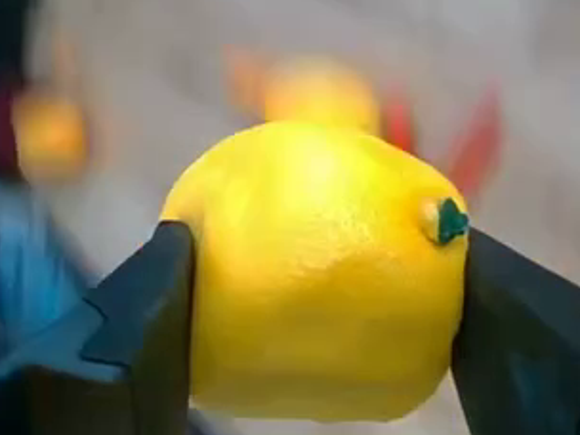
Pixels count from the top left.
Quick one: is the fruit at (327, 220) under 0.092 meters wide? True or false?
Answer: True.
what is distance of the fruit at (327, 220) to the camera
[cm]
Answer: 8.9
